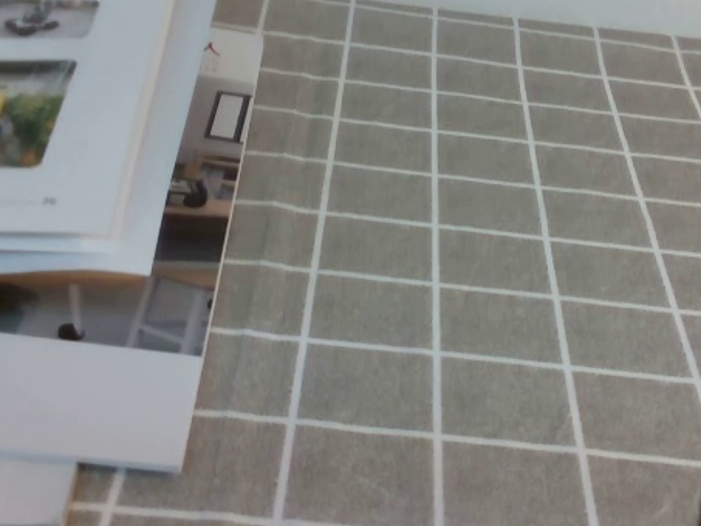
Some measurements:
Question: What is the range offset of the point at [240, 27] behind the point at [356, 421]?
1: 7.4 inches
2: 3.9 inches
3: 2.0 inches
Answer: 1

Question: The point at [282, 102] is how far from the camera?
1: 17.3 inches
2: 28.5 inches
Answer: 1

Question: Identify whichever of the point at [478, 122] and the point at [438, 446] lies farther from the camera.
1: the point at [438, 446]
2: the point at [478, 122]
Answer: 2

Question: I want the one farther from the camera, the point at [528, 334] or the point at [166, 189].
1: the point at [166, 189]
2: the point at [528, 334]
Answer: 2

